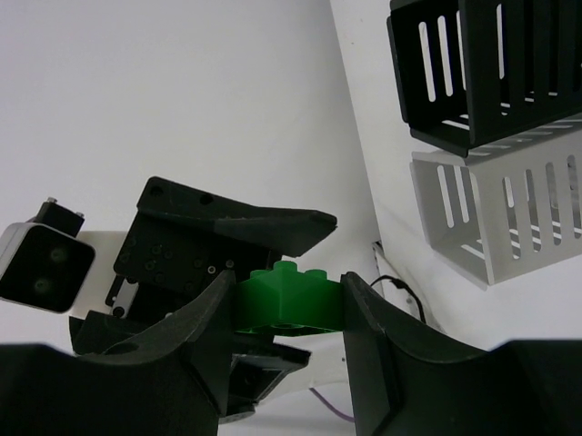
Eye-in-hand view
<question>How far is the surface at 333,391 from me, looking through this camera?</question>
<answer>0.872m</answer>
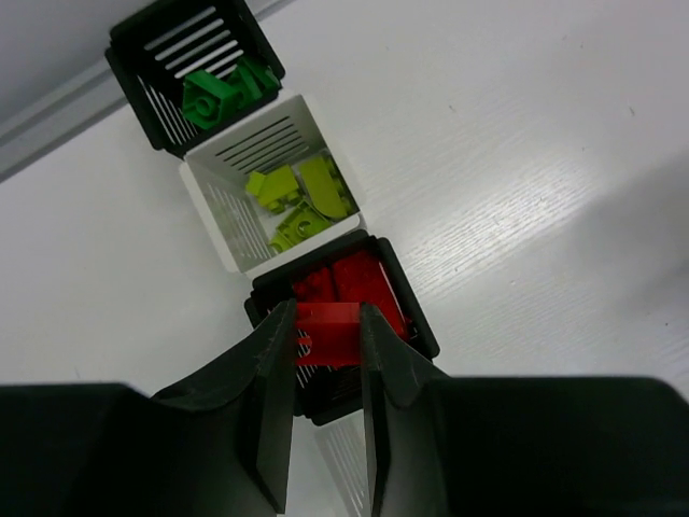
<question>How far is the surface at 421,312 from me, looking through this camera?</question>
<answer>0.220m</answer>
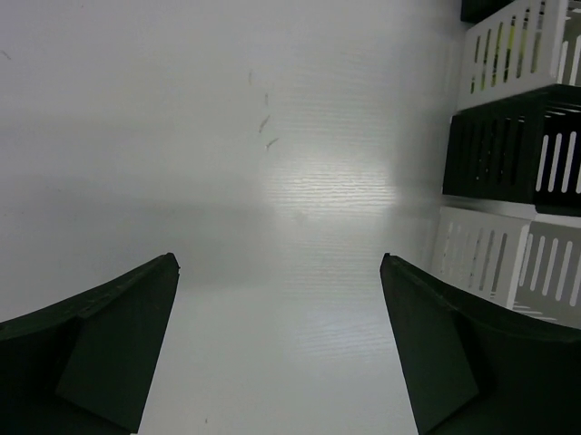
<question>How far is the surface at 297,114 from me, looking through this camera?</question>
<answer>0.309m</answer>
